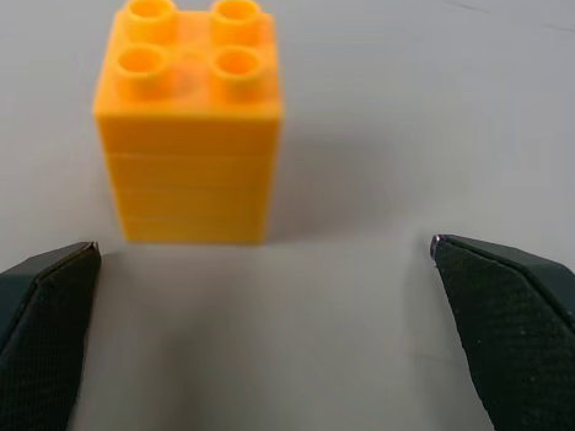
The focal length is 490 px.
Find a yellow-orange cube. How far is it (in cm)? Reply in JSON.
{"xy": [189, 120], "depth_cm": 7.9}
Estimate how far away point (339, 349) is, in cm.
9.5
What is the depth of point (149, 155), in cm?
8.6
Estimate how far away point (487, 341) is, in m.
0.079
